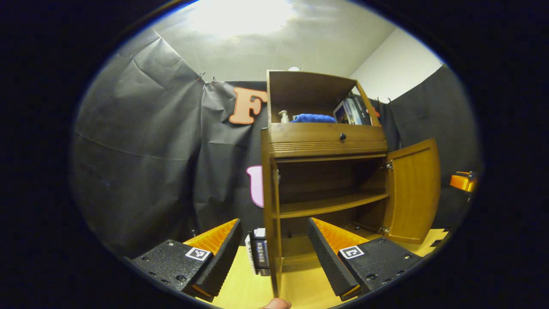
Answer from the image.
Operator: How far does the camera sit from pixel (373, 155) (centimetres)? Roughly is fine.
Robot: About 48 cm from the camera.
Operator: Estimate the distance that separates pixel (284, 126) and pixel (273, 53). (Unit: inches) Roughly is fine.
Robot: roughly 74 in
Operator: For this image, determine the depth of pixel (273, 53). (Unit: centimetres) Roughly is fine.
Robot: That's 148 cm.
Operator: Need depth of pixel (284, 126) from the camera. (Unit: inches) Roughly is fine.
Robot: Its depth is about 19 in.
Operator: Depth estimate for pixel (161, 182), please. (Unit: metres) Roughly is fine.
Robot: The depth is 0.41 m.
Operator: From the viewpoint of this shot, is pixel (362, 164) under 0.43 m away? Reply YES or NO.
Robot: NO
